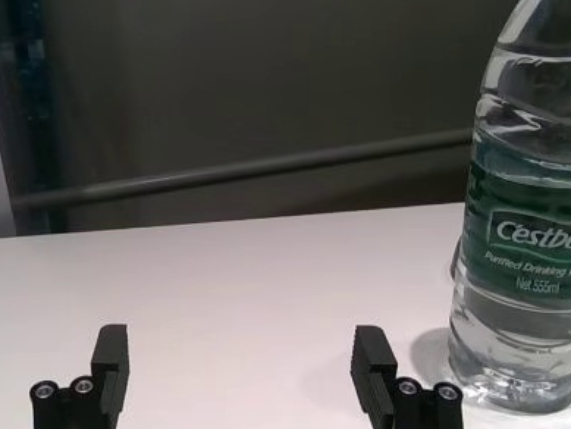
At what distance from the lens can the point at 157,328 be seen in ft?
1.185

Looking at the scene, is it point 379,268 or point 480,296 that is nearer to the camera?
point 480,296

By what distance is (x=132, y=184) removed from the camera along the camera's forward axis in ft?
2.383

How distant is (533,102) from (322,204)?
0.780 metres

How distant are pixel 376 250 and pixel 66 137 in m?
0.563

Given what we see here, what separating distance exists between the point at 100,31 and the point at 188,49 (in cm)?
13.1

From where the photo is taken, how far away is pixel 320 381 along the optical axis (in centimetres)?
32.0

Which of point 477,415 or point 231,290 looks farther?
point 231,290

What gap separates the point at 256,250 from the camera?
46.1 cm

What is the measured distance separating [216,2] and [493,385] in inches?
26.87

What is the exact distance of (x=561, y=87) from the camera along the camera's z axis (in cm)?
24.2

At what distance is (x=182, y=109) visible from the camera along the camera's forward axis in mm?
869

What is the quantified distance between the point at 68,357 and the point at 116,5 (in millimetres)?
599

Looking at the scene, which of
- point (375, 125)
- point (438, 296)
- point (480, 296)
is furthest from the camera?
point (375, 125)

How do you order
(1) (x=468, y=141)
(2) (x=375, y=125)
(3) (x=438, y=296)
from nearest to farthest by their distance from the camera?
(3) (x=438, y=296)
(1) (x=468, y=141)
(2) (x=375, y=125)

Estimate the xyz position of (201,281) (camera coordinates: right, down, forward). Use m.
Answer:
(-0.061, 0.048, 0.416)

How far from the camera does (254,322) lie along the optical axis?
0.370 m

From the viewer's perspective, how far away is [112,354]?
0.502 ft

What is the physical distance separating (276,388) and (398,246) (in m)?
0.191

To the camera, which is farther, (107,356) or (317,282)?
(317,282)

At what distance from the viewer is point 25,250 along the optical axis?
458 mm

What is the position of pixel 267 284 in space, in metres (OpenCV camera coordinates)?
(-0.014, 0.049, 0.412)

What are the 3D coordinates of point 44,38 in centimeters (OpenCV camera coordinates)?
(-34.2, -24.9, 77.0)
